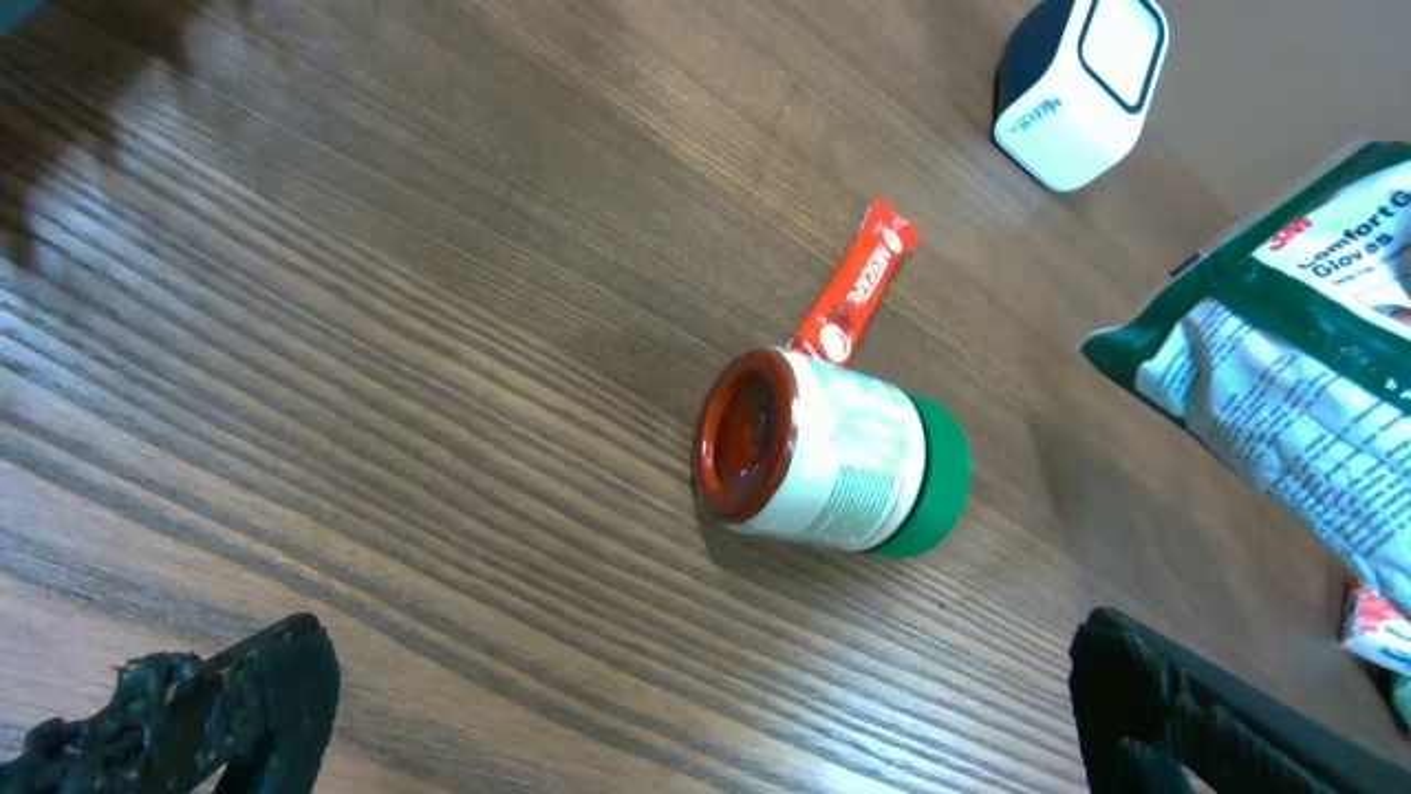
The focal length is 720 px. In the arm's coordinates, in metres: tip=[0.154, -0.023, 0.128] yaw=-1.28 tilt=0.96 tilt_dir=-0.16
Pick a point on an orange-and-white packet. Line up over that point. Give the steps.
Orange-and-white packet: pixel (841, 316)
Where the gripper would land: (447, 663)
Offset right in the picture ≈ 0.155 m
Offset up in the picture ≈ 0.155 m
Picture right, in the arm's axes = (cos(yaw), sin(yaw)) = (cos(-1.28), sin(-1.28)) = (0.287, -0.958)
Picture up, in the arm's axes = (-sin(yaw), cos(yaw)) = (0.958, 0.287)
Move = offset right × picture right + offset up × picture up = 0.155 × (0.287, -0.958) + 0.155 × (0.958, 0.287) = (0.193, -0.104) m
Goal = tip + move = (0.154, -0.023) + (0.193, -0.104) = (0.347, -0.127) m
Distance to move = √(0.193² + (-0.104)²) = 0.219 m
Lined up to begin with (within 0.02 m)? 0.219 ≥ 0.02, so no
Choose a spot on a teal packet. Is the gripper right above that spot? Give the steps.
Teal packet: pixel (1262, 351)
Where the gripper would land: (447, 663)
Offset right in the picture ≈ 0.263 m
Offset up in the picture ≈ 0.116 m
Picture right, in the arm's axes = (cos(yaw), sin(yaw)) = (cos(-1.28), sin(-1.28)) = (0.287, -0.958)
Picture up, in the arm's axes = (-sin(yaw), cos(yaw)) = (0.958, 0.287)
Move = offset right × picture right + offset up × picture up = 0.263 × (0.287, -0.958) + 0.116 × (0.958, 0.287) = (0.187, -0.219) m
Goal = tip + move = (0.154, -0.023) + (0.187, -0.219) = (0.341, -0.242) m
Distance to move = √(0.187² + (-0.219)²) = 0.288 m
Lined up (within 0.02 m)? 0.288 ≥ 0.02, so no
